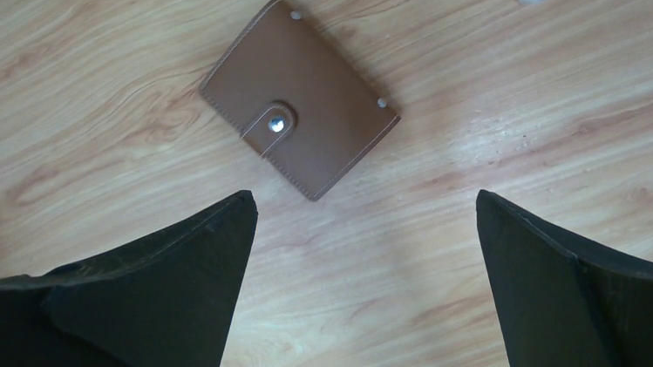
From the end effector fingertips to the leather @ (281, 75) it is 4.4 inches.
